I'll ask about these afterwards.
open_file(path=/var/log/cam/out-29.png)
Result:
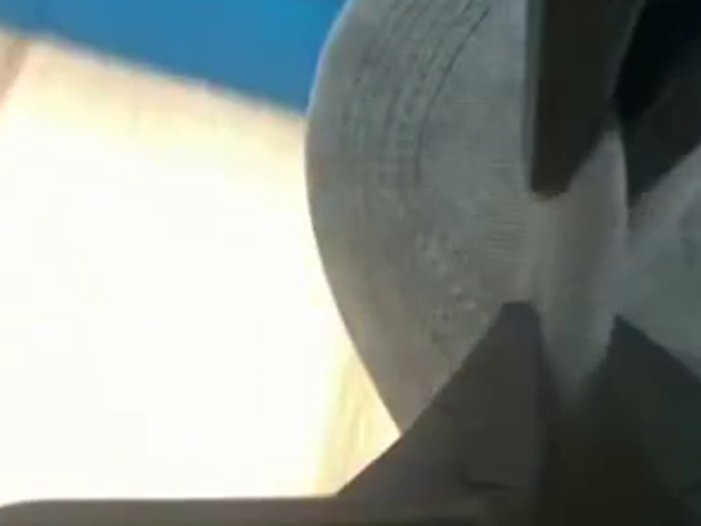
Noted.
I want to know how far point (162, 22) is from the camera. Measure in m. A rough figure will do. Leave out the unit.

0.22

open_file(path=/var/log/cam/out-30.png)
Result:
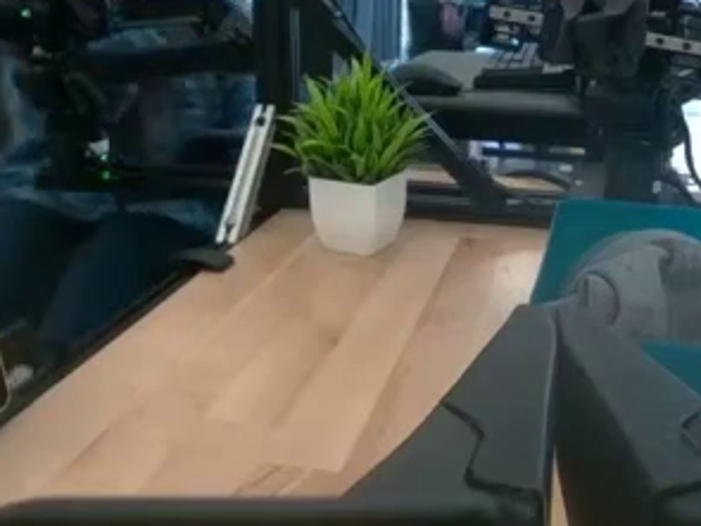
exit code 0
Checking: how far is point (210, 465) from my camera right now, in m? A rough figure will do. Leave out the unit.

0.42

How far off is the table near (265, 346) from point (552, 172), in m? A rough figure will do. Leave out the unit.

0.52

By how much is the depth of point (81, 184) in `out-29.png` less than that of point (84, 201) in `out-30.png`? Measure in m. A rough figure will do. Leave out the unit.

0.68

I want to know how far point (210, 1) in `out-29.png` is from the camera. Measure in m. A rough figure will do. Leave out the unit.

0.21

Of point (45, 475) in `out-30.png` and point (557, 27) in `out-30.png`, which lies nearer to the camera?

point (45, 475) in `out-30.png`

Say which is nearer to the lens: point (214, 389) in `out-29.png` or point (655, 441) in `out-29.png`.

point (655, 441) in `out-29.png`

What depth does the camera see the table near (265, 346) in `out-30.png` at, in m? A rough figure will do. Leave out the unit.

0.55

